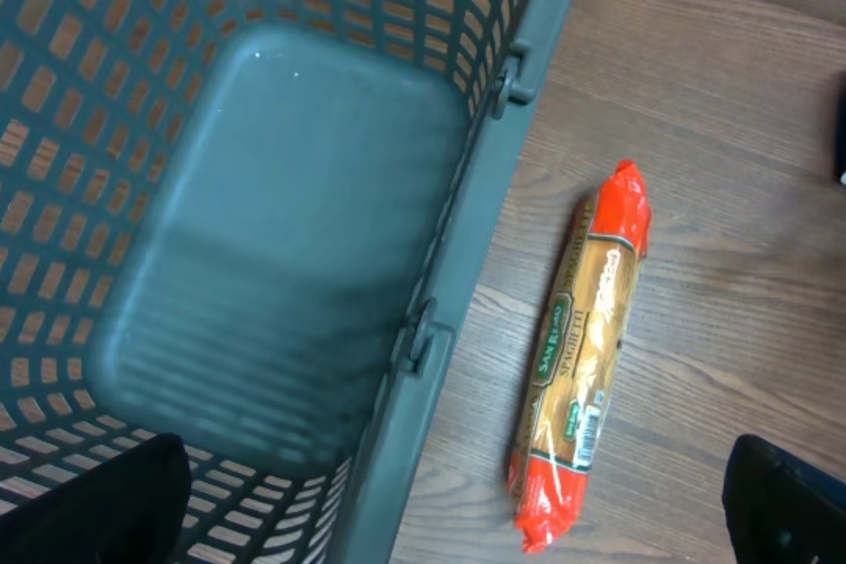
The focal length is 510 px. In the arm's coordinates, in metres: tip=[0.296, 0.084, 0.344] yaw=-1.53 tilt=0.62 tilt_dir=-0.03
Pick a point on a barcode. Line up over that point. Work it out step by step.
Barcode: at (591, 430)
Going straight down, the gripper lands at: (434, 424)
Offset right in the image ≈ 0.127 m
Offset up in the image ≈ -0.027 m
Image right, in the arm's axes = (cos(yaw), sin(yaw)) = (cos(-1.53), sin(-1.53)) = (0.041, -0.999)
Image up, in the arm's axes = (-sin(yaw), cos(yaw)) = (0.999, 0.041)
Move = offset right × image right + offset up × image up = 0.127 × (0.041, -0.999) + (-0.027) × (0.999, 0.041) = (-0.022, -0.128) m
Goal = tip + move = (0.296, 0.084) + (-0.022, -0.128) = (0.274, -0.044) m
Length of the move = √((-0.022)² + (-0.128)²) = 0.130 m
Already lined up (within 0.02 m)? 0.130 ≥ 0.02, so no
